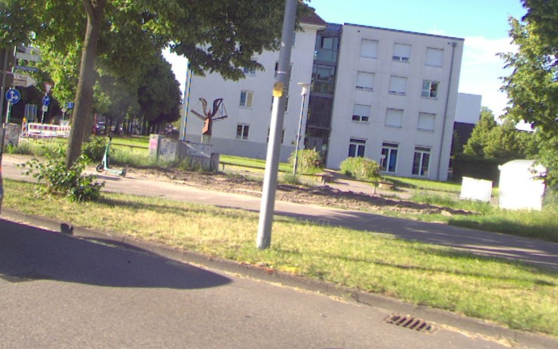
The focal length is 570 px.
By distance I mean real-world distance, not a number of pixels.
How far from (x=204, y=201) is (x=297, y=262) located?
6.57 metres

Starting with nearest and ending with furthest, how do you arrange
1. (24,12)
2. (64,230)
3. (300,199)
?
(64,230) → (24,12) → (300,199)

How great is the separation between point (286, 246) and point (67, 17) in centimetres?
788

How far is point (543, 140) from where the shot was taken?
17399 millimetres

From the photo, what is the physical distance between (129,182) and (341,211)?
6176 millimetres

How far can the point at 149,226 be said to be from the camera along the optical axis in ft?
30.1

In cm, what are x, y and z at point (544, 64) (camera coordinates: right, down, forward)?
(759, -306, 1692)

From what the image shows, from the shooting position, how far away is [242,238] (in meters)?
9.07

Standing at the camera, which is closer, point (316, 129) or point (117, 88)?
point (117, 88)

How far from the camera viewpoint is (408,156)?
50.2m

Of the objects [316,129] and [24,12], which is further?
[316,129]

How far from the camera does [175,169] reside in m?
23.4

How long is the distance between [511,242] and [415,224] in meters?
2.16

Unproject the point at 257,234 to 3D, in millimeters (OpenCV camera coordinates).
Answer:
(-380, 974, 9717)

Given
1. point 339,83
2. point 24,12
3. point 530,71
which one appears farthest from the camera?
point 339,83

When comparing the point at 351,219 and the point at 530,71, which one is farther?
the point at 530,71

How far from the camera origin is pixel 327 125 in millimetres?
49763

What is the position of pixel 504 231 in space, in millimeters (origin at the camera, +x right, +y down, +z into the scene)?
(5467, 1341, 14375)

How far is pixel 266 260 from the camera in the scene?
7.50 m

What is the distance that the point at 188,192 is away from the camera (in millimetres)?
15820

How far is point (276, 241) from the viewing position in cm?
921

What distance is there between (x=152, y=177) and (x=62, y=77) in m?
5.57

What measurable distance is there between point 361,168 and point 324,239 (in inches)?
1181
